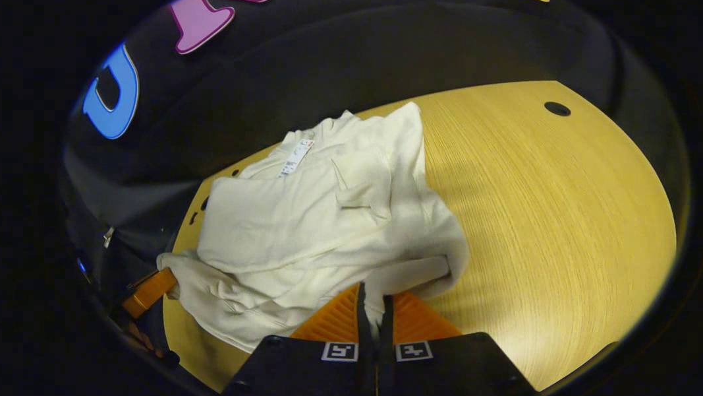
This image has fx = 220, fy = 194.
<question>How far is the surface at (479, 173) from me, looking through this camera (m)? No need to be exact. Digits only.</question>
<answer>0.23</answer>
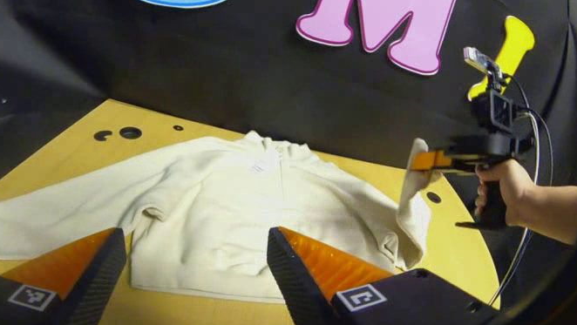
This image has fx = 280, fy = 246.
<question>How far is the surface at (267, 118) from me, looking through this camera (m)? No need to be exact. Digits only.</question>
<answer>0.67</answer>
